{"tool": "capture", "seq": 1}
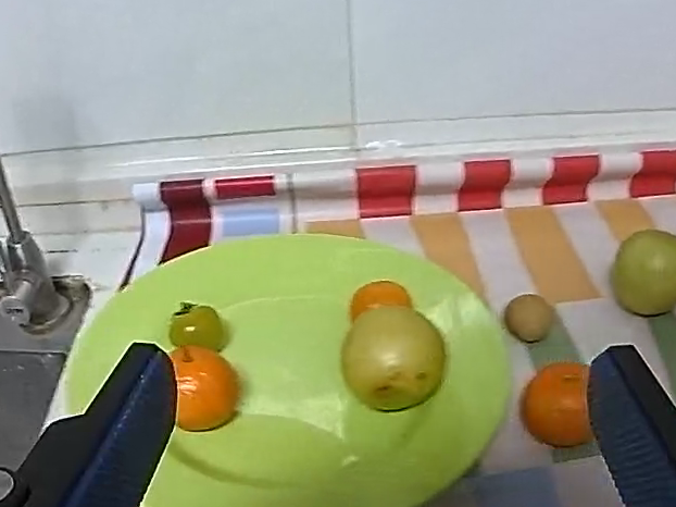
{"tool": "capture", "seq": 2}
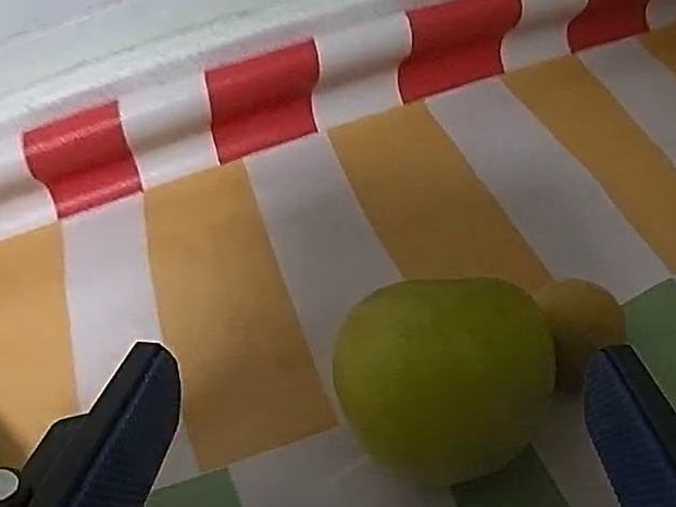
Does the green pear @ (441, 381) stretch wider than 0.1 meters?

no

